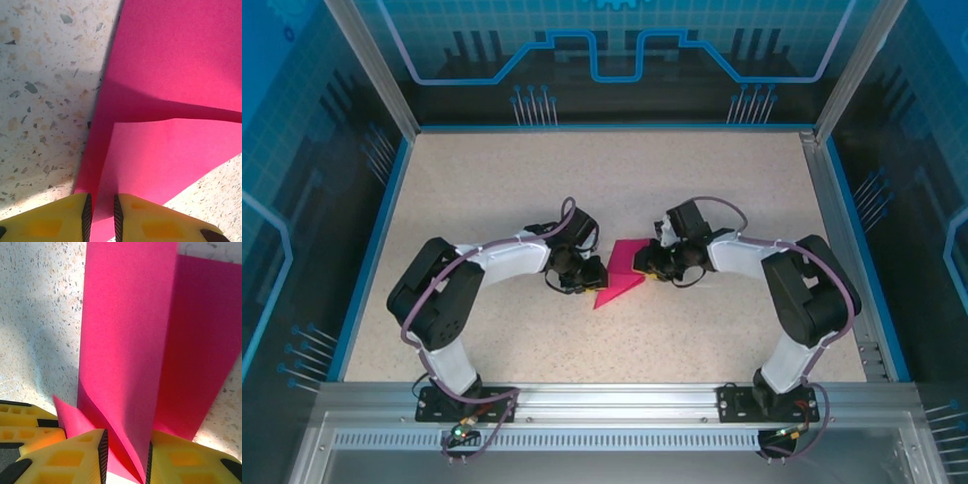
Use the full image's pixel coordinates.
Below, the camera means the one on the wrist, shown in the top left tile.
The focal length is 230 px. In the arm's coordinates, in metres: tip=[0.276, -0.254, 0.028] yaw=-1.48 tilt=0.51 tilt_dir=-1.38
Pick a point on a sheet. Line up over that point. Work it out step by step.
Sheet: pixel (192, 69)
Going straight down, the gripper lands at: (88, 184)
Gap right in the image ~ 0.054 m
Gap up in the image ~ 0.048 m
Image right, in the arm's axes = (cos(yaw), sin(yaw)) = (cos(-1.48), sin(-1.48)) = (0.091, -0.996)
Image up, in the arm's axes = (-sin(yaw), cos(yaw)) = (0.996, 0.091)
Move = gap right * image right + gap up * image up = 0.054 * (0.091, -0.996) + 0.048 * (0.996, 0.091) = (0.053, -0.049) m
Goal = tip + move = (0.276, -0.254) + (0.053, -0.049) = (0.329, -0.303) m
Length of the move = sqrt(0.053**2 + (-0.049)**2) = 0.072 m
Lined up before the move (within 0.02 m)? 0.072 >= 0.02, so no
